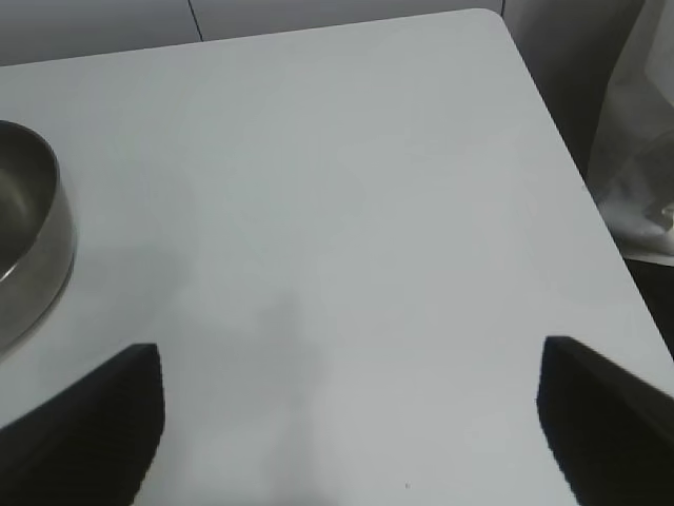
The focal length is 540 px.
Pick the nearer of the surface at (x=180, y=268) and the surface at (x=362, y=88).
surface at (x=180, y=268)

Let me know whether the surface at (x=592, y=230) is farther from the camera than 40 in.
No

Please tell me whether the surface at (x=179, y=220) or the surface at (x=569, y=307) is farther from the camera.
surface at (x=179, y=220)

